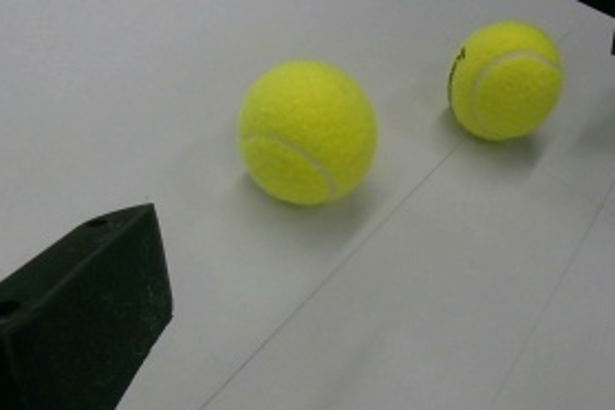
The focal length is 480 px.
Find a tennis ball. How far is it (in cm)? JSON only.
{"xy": [305, 115], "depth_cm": 19.9}
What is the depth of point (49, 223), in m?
0.213
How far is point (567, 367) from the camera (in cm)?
22.2
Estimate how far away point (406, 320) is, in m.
0.221
